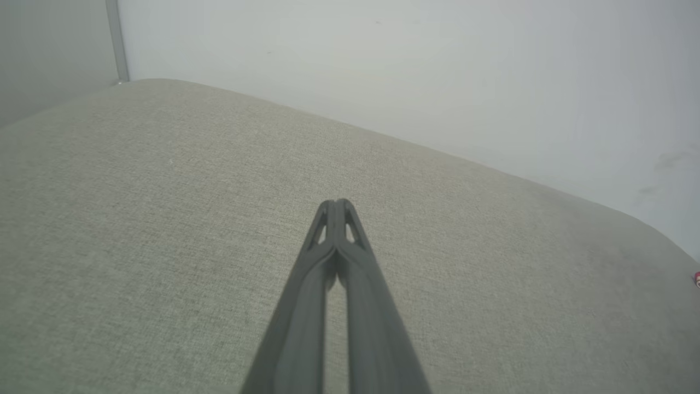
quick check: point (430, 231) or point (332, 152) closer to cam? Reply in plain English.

Looking at point (430, 231) and point (332, 152), what sits nearer the lens is point (430, 231).

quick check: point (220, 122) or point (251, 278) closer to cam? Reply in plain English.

Looking at point (220, 122) and point (251, 278), what sits nearer the lens is point (251, 278).

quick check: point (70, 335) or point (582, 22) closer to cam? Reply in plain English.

Looking at point (70, 335) and point (582, 22), what sits nearer the lens is point (70, 335).

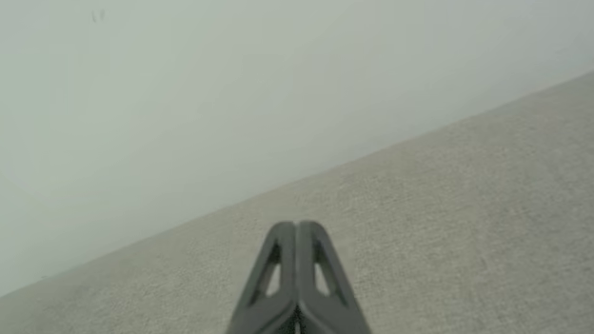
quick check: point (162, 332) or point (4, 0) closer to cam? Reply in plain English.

Looking at point (162, 332) and point (4, 0), what sits nearer the lens is point (162, 332).

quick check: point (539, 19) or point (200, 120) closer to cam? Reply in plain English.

Looking at point (539, 19) and point (200, 120), what sits nearer the lens is point (539, 19).

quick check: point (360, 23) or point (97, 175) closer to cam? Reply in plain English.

Looking at point (360, 23) and point (97, 175), what sits nearer the lens is point (360, 23).

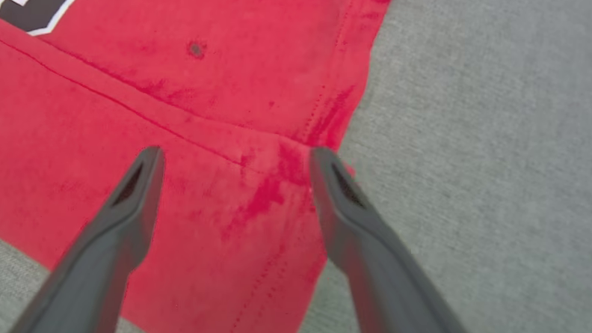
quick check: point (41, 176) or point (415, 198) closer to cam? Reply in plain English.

Looking at point (41, 176) and point (415, 198), what sits nearer the lens is point (41, 176).

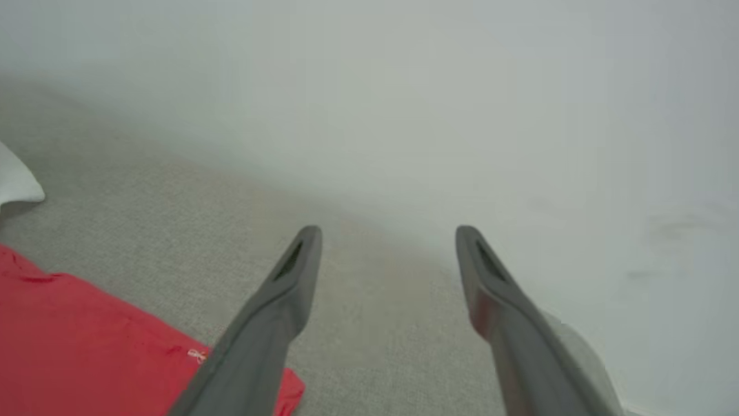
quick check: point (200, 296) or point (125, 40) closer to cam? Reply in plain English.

Looking at point (200, 296) and point (125, 40), what sits nearer the lens is point (200, 296).

